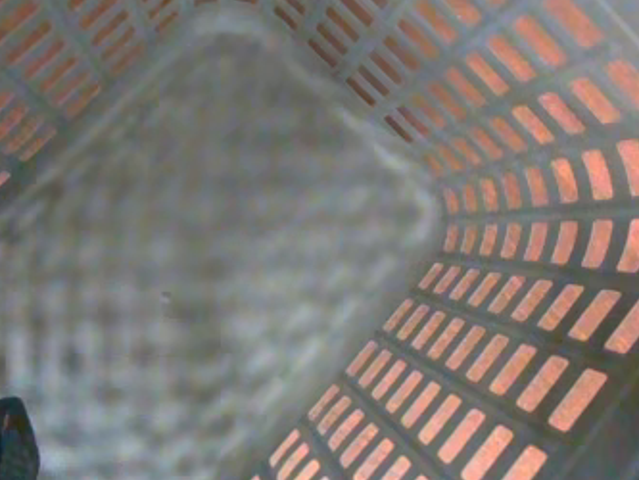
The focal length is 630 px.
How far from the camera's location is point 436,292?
38.6 cm

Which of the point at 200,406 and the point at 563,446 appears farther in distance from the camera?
the point at 200,406

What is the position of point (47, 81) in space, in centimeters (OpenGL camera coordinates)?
(-13.9, 8.1, -31.9)

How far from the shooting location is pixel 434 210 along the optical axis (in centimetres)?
42.7

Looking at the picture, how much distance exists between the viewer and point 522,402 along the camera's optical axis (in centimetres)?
25.0

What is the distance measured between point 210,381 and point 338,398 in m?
0.085

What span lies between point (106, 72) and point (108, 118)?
3.6 cm

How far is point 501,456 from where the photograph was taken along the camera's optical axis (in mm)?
237

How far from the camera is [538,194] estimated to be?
0.323 meters

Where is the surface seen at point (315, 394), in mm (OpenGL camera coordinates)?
(-2, -100, -410)

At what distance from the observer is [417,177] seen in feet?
1.394

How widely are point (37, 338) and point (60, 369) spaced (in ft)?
0.077

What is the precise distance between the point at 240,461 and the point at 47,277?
0.552 feet

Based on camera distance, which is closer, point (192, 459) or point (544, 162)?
point (544, 162)

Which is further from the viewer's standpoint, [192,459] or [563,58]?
[192,459]

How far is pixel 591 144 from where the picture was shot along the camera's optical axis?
0.272 m

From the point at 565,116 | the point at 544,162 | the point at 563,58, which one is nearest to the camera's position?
the point at 563,58

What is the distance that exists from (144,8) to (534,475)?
29.9cm

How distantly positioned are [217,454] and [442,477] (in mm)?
195

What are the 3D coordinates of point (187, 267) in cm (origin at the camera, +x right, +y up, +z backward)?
(-8.4, -1.7, -40.6)

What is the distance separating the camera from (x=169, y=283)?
1.324 ft

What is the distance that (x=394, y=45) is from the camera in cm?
32.8

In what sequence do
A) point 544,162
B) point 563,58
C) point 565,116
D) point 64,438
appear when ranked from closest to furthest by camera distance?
point 563,58 → point 565,116 → point 544,162 → point 64,438
